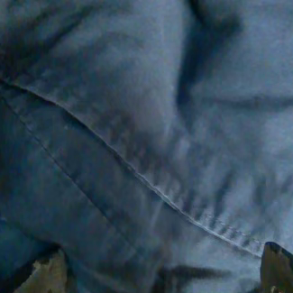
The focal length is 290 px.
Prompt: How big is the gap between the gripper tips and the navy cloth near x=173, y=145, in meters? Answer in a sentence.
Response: That's about 0.044 m.

